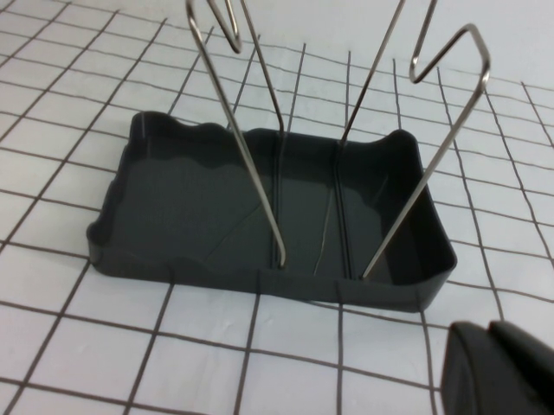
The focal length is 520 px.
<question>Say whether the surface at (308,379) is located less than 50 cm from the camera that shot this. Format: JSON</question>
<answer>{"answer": true}</answer>
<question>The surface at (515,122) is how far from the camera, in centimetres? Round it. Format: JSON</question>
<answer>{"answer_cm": 50}</answer>
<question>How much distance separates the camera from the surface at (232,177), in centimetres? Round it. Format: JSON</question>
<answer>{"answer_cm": 37}</answer>
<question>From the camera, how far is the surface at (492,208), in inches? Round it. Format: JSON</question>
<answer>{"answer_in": 16}</answer>
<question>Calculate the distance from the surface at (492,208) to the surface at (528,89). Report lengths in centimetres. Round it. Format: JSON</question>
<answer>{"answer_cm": 22}</answer>
